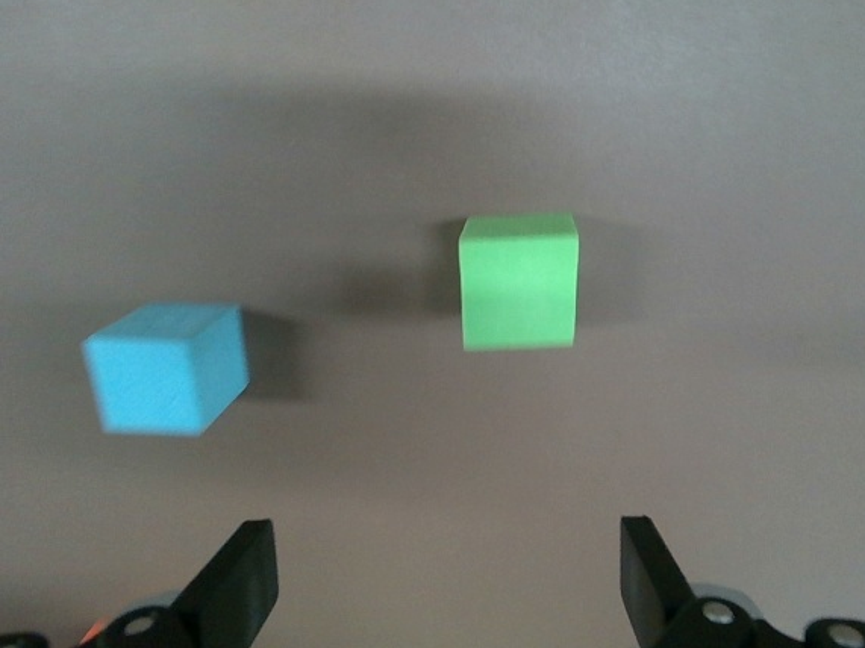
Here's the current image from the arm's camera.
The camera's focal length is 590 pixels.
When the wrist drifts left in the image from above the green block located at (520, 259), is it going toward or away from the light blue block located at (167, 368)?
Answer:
Toward
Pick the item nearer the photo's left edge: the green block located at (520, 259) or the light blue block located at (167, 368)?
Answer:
The light blue block
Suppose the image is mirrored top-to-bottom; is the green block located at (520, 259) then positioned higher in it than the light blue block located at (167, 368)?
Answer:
No
